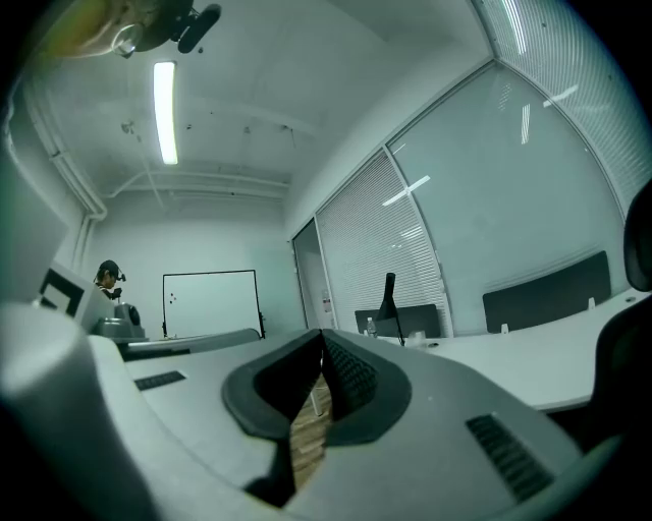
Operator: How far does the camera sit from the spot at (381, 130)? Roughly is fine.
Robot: 1.2 m
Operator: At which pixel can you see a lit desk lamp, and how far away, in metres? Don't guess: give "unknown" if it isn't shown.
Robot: unknown
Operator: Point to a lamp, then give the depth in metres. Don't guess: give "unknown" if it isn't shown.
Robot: (389, 296), 0.7 m
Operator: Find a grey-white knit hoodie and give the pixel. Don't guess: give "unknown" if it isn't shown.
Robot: unknown
